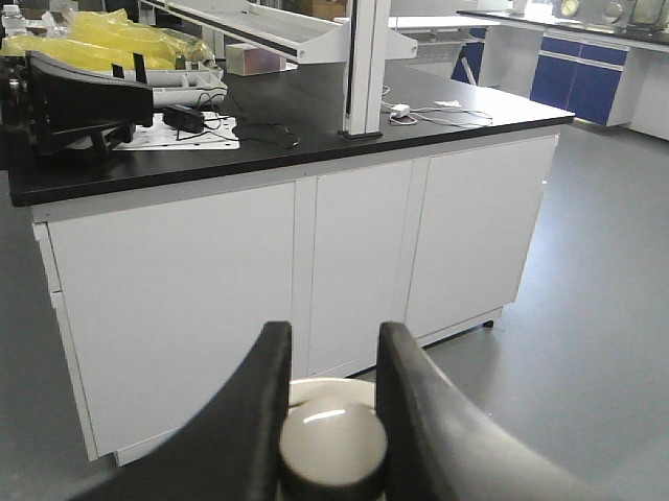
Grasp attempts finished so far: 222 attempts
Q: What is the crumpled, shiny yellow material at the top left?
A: plastic bag or sheeting
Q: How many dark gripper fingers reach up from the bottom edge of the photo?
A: two
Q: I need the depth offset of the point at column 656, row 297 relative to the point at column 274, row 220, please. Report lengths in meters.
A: 0.93 m.
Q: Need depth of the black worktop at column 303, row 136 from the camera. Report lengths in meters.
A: 1.22 m.
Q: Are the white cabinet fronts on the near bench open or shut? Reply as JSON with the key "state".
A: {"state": "shut"}
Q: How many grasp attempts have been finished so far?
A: 222 attempts
